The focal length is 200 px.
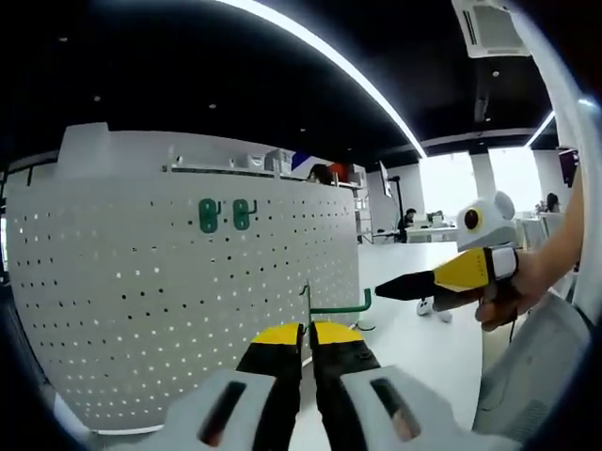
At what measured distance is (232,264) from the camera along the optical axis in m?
0.261

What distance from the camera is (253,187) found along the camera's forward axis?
0.954 ft

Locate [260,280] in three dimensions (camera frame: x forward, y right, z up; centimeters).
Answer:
(29.2, -6.6, -7.8)

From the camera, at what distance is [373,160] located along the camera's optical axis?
4868 mm

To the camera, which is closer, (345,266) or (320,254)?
(320,254)

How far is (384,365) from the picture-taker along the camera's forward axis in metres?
0.307

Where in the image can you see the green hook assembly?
[340, 309]

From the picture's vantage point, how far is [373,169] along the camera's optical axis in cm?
506.7

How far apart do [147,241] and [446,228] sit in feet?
11.906

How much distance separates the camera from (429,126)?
3.253 metres

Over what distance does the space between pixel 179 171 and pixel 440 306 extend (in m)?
2.433

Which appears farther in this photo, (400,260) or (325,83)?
(325,83)

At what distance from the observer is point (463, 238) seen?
0.179 meters

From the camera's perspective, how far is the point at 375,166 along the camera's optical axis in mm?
5031

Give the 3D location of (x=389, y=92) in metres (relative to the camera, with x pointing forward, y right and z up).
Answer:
(2.396, 1.375, 2.182)

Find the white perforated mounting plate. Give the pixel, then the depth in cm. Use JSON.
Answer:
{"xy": [141, 282], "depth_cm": 16.8}

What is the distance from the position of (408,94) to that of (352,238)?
10.897 ft

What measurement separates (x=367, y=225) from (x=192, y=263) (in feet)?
15.344

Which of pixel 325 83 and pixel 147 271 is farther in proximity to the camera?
pixel 325 83
